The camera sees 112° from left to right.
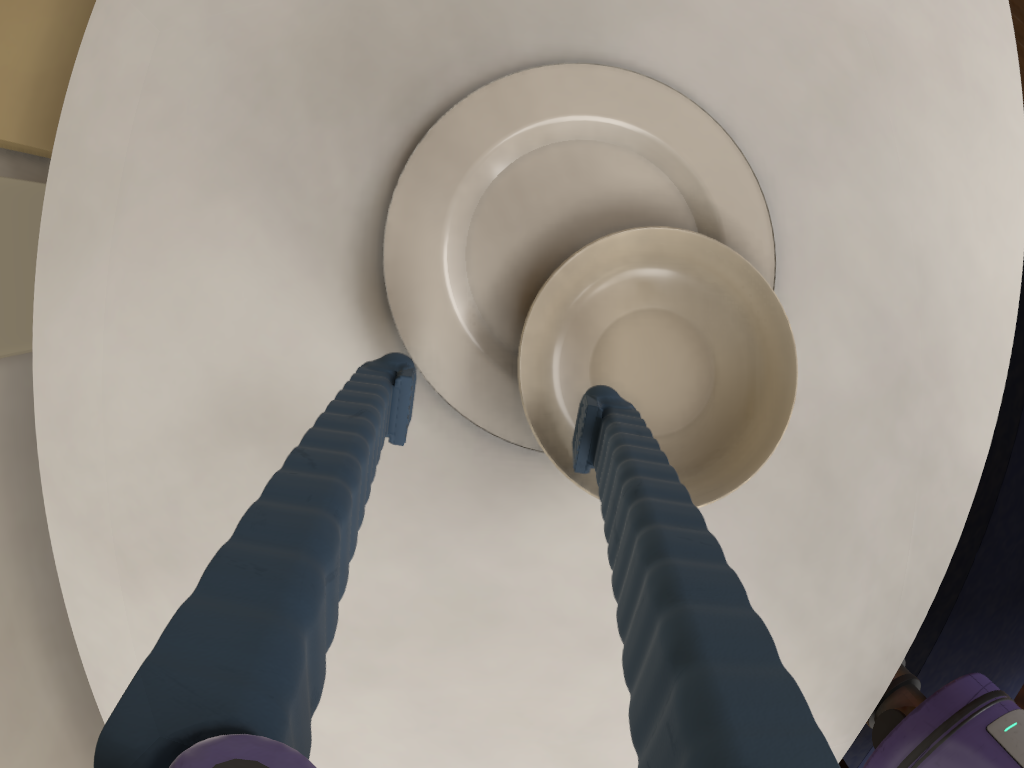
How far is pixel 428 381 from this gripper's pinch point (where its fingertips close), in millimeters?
71

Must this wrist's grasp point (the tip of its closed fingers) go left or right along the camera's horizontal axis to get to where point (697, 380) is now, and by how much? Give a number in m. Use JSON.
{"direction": "right", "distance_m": 0.139}

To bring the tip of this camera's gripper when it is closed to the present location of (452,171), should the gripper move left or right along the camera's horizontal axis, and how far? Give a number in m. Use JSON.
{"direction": "left", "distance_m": 0.030}

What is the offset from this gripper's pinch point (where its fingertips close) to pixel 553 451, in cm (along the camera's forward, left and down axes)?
(1.5, -3.5, 2.6)

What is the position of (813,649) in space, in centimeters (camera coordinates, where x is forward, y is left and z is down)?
(43.2, -31.4, 27.7)

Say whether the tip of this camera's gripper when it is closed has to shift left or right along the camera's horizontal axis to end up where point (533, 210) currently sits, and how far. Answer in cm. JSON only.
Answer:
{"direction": "right", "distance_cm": 2.5}

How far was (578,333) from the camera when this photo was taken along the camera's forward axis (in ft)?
1.158

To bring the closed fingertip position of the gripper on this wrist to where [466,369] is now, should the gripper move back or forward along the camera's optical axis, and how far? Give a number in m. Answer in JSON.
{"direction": "forward", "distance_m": 0.051}

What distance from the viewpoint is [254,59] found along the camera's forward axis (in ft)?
1.058

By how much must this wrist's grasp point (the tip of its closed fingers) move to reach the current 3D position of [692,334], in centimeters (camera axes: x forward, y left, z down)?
(4.7, -13.6, -5.0)

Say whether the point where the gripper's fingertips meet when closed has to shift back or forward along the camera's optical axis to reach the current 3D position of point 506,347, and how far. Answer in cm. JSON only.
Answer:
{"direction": "forward", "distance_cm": 6.1}

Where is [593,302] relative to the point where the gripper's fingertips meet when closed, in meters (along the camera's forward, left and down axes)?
(0.048, -0.065, -0.072)

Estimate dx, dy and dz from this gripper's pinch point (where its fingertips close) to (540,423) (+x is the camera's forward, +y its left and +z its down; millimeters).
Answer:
(21, -27, 9)

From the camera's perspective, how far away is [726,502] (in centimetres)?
39.6

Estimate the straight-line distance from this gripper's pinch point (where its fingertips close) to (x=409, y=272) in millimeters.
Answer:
115

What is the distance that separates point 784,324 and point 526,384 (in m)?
0.171

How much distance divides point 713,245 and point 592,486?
172mm

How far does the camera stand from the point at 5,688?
0.540 meters

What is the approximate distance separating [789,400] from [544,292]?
0.562ft

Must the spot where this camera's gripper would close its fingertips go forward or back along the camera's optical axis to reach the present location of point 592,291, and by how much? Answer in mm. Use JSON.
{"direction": "forward", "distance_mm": 46}
